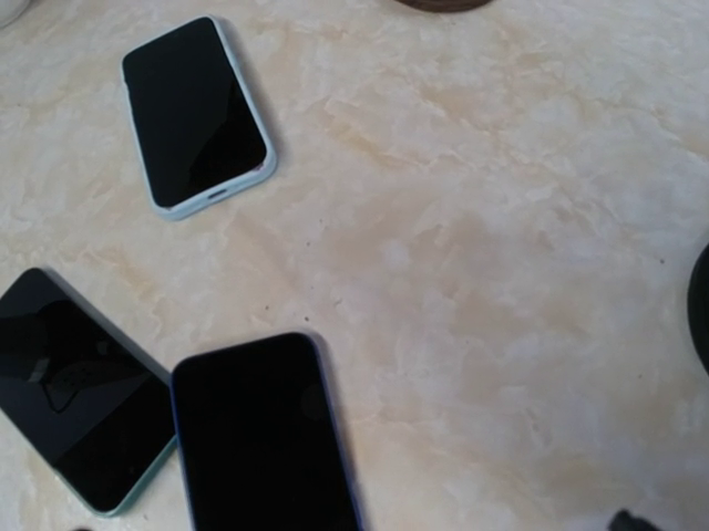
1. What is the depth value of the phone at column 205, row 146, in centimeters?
Depth: 31 centimeters.
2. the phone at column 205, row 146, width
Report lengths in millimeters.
Close to 74 millimeters.
